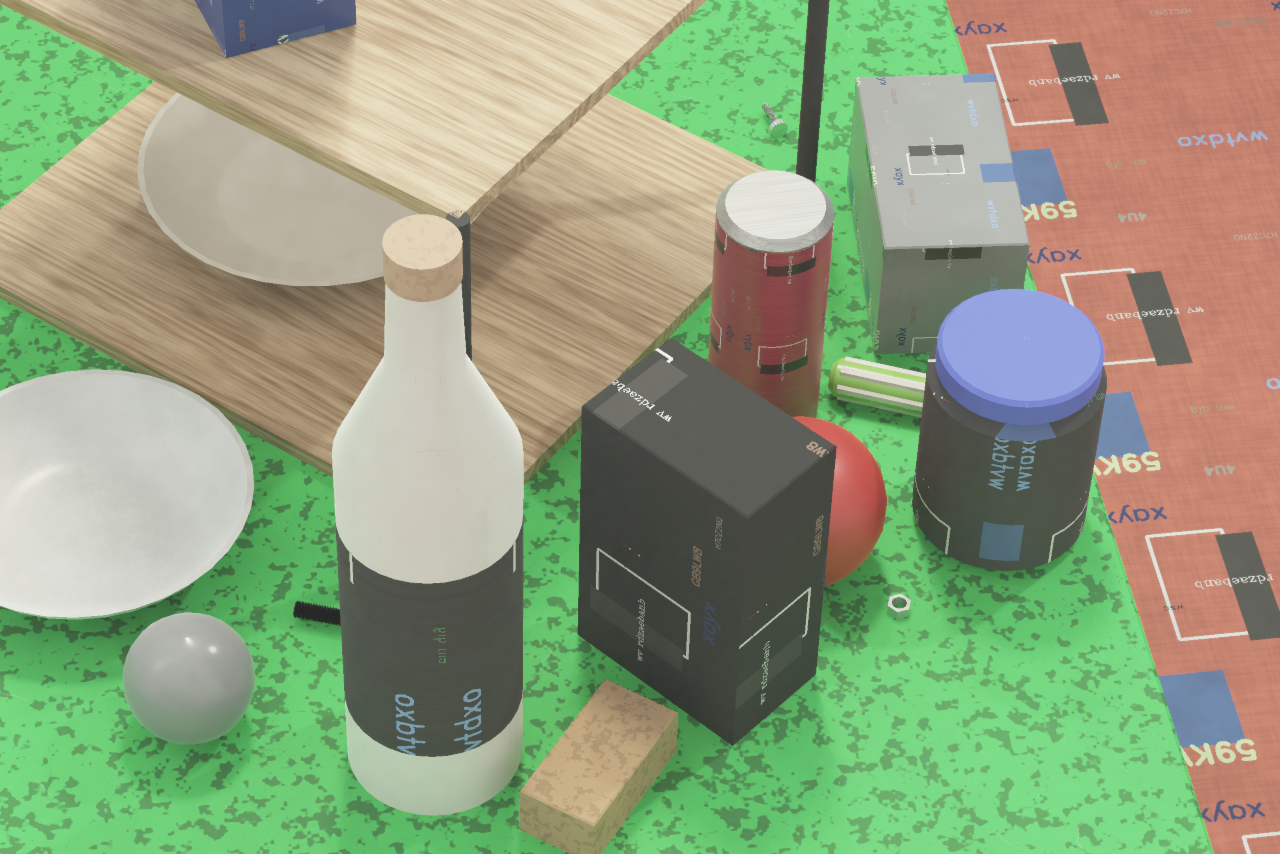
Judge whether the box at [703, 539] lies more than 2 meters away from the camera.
no

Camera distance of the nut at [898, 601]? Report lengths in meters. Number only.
1.67

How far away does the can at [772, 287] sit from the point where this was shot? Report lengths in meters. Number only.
1.65

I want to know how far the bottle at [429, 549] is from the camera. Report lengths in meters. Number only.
1.46

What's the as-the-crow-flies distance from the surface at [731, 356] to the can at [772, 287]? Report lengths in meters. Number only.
0.05

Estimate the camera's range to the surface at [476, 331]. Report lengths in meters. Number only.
1.77

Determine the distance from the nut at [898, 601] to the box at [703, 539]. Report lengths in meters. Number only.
0.16

